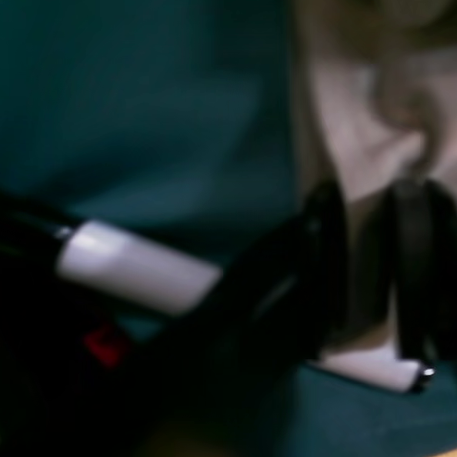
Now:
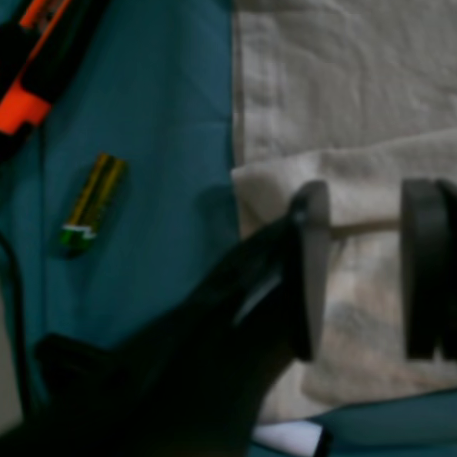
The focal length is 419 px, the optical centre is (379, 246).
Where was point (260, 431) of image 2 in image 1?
[326, 353]
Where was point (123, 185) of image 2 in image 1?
out of view
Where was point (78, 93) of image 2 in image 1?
out of view
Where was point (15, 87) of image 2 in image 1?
out of view
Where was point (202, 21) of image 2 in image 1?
out of view
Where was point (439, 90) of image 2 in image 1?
out of view
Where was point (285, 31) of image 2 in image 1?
out of view
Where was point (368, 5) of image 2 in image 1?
out of view
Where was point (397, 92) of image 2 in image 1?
out of view
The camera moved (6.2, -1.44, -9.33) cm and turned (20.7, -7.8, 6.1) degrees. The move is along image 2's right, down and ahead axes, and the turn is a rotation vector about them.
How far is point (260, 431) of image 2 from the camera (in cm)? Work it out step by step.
Same point in image 1: (326, 353)
Lens distortion: small
With the camera's turn undone = (326, 353) rotated by (-20.7, 7.8, -6.1) degrees = (402, 541)
Shift in x = 402 - 260 = 142 px
Pixels from centre = 402 - 379 = 23 px
Depth = (focal length · move right - pixels from centre · move ahead) / shift = (419 · 6.2 - 23 · (-9.33)) / 142 = (2597.8 - (-214.59)) / 142 = 2812.39 / 142 = 19.8 cm
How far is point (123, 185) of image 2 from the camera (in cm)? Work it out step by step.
Same point in image 1: out of view, so can't triangulate
Depth by eye ≈ 22.0 cm
